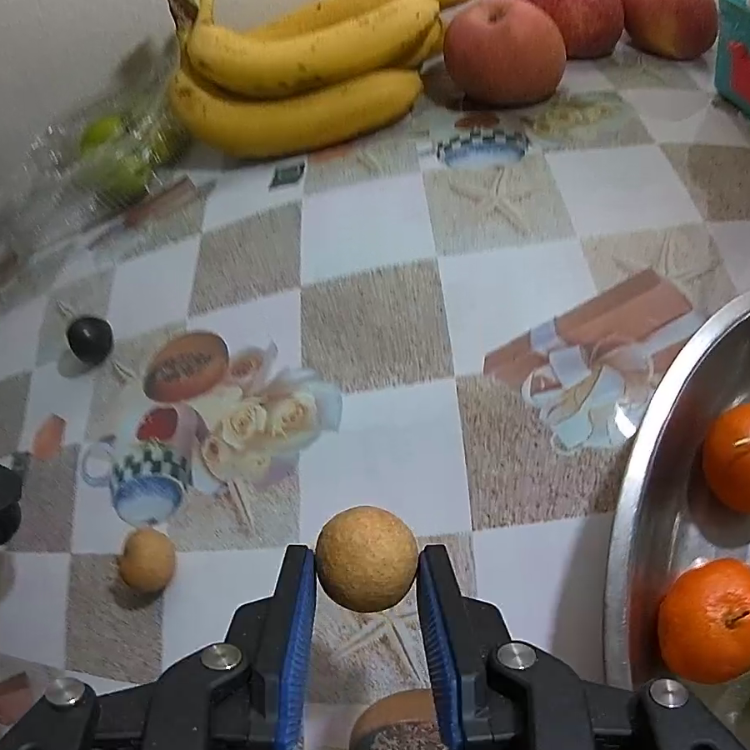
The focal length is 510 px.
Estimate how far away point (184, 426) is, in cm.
23.3
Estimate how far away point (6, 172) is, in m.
0.403
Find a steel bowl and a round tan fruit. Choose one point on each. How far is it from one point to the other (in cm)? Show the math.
Steel bowl: at (638, 524), depth ≈ 13.1 cm
Round tan fruit: at (365, 559), depth ≈ 11.3 cm
Difference across the image ≈ 8.0 cm
Depth difference = 13.1 − 11.3 = 1.8 cm
Straight-line distance = √(difference across the image² + depth difference²) = √(8.0² + 1.8²) = 8.2 cm
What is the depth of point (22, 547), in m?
0.243
